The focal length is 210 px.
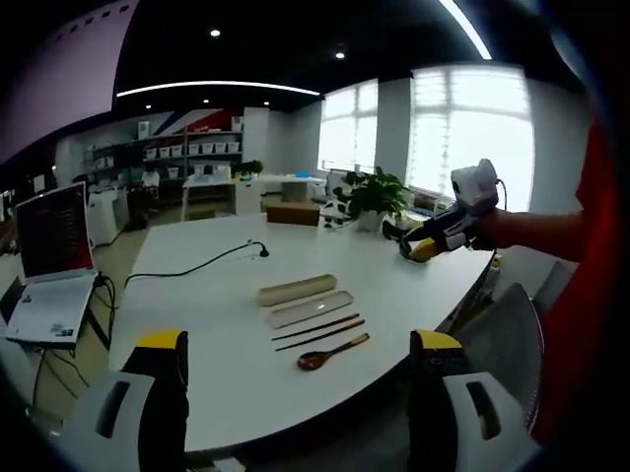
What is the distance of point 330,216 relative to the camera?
1.14 m

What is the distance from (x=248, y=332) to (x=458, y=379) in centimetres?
45.5

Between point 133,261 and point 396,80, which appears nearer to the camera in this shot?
point 133,261

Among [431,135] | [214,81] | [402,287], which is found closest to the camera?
[402,287]

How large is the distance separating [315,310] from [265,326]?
0.14m

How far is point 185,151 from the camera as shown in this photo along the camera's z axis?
4669mm

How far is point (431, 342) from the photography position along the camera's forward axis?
0.09 metres

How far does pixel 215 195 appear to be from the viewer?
5.06 meters

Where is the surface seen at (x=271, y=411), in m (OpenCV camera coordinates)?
(-0.070, 0.293, 0.251)

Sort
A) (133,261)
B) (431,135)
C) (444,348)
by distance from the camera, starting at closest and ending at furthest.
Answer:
(444,348) → (133,261) → (431,135)

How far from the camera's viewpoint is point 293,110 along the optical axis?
5.75 metres

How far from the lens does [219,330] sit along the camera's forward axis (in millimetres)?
413

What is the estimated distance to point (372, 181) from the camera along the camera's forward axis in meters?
1.11

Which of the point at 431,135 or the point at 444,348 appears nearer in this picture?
the point at 444,348

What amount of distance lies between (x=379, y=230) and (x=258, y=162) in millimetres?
2919

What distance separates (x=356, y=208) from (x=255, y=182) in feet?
8.05

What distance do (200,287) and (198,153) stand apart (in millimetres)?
5730

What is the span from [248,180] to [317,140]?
8.456 ft

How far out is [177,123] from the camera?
179.26 inches

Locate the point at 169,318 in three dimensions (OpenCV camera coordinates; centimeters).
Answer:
(-37.0, 21.1, 40.5)

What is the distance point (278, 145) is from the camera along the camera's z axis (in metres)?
6.04

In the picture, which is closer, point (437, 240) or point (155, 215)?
point (437, 240)

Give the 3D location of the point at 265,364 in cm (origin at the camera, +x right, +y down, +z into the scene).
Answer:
(-9.6, 25.3, 34.8)
